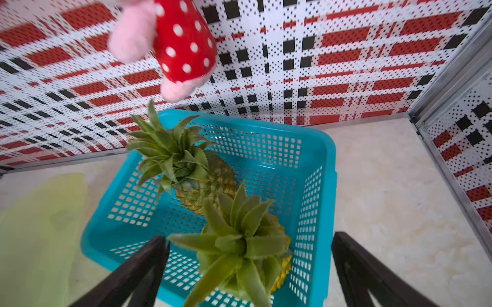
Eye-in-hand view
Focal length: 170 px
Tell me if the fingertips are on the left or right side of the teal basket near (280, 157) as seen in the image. left
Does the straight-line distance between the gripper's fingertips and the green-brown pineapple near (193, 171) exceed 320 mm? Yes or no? No
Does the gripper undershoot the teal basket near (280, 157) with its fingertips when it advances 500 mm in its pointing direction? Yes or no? No
